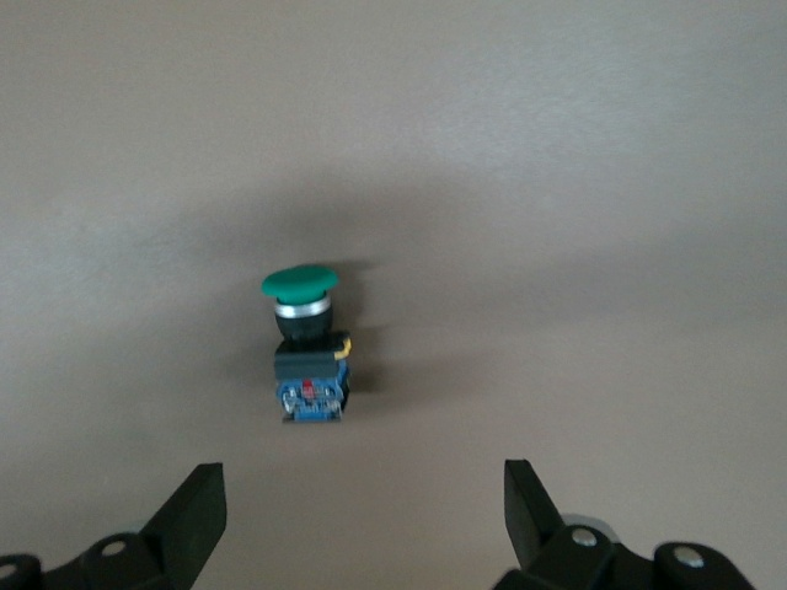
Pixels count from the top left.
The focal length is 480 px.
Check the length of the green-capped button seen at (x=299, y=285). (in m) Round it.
0.04m

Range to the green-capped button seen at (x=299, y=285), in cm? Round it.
25cm

